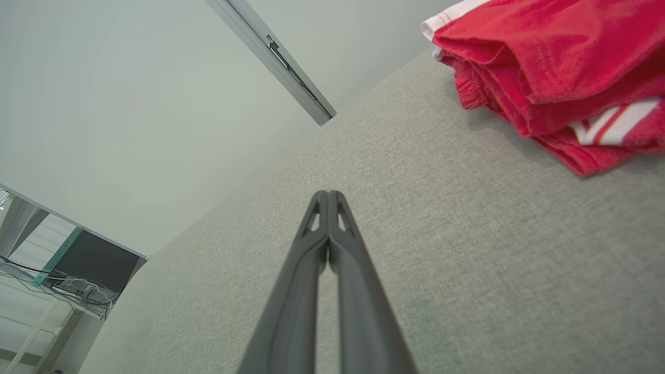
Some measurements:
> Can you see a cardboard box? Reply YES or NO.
NO
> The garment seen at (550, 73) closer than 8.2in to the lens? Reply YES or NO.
YES
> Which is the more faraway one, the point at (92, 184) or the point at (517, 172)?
the point at (92, 184)
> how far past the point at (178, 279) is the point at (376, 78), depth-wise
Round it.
11in
